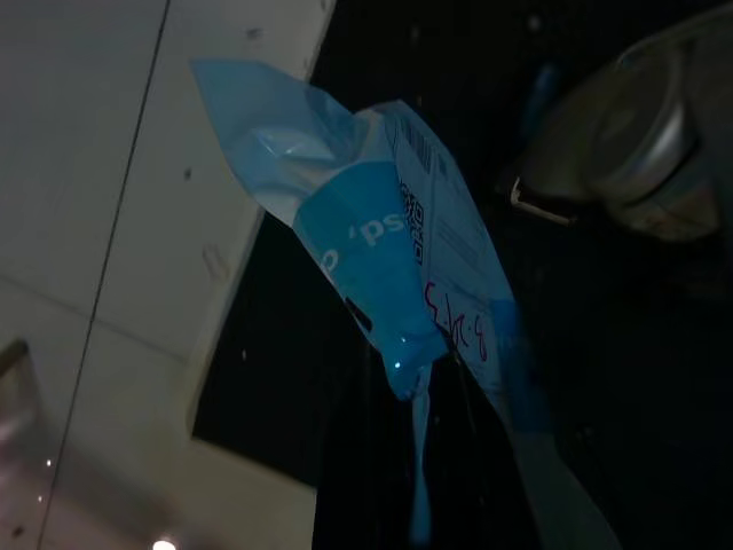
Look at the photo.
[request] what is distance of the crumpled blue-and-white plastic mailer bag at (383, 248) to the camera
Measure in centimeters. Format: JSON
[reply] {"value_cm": 8.3}
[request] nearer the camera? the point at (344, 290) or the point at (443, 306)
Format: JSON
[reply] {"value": "point at (344, 290)"}
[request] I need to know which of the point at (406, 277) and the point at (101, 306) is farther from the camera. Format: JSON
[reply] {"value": "point at (101, 306)"}
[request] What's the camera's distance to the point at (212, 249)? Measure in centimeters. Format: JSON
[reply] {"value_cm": 57.4}
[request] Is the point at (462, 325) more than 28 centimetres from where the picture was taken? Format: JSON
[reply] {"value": false}
